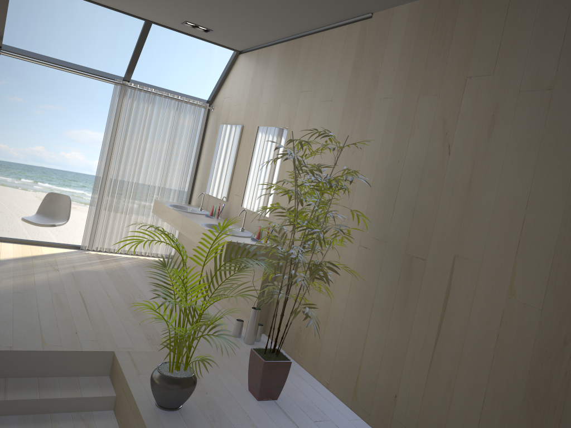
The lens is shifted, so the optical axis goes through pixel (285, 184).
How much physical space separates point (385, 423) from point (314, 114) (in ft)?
7.99

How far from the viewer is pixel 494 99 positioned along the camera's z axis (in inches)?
105

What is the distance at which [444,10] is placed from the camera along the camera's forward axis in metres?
3.12

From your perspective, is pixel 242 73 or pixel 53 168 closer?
pixel 242 73

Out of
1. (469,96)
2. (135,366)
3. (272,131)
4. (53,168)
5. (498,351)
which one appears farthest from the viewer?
(53,168)

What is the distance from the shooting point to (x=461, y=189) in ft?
9.05

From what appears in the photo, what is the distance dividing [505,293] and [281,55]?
3.36 meters

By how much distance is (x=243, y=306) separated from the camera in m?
4.47

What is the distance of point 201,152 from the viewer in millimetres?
6552

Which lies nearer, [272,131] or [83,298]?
[83,298]

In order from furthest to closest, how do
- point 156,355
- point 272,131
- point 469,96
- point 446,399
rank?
point 272,131
point 156,355
point 469,96
point 446,399

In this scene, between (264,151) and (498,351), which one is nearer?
(498,351)

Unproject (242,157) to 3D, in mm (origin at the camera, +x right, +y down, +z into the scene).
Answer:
(-472, -289, 5394)

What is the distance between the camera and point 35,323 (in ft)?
11.5

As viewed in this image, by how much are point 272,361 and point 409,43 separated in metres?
2.27

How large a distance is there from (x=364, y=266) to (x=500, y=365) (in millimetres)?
1133

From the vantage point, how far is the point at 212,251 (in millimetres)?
2734

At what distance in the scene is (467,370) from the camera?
2525 mm

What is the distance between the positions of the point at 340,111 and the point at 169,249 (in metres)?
3.48

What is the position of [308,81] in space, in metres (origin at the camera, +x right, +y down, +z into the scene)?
(0.20, -0.93, 4.45)

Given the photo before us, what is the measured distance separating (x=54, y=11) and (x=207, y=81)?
192 inches

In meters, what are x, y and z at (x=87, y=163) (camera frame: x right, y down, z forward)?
(-6.18, -0.67, 15.40)

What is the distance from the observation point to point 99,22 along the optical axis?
49.7 feet
